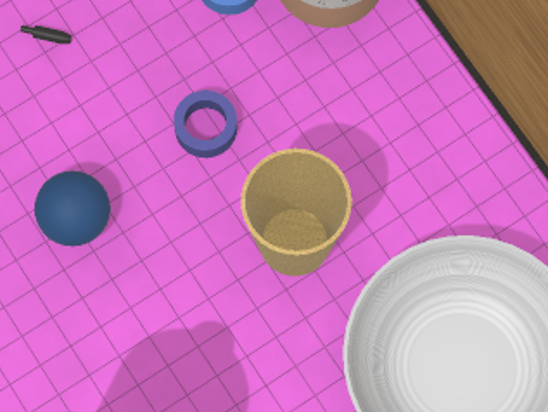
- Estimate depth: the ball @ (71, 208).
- The camera sees the ball @ (71, 208) at a depth of 4.1 feet.
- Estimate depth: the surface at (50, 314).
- The camera sees the surface at (50, 314) at a depth of 4.2 feet.
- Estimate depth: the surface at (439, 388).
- The camera sees the surface at (439, 388) at a depth of 4.2 feet.
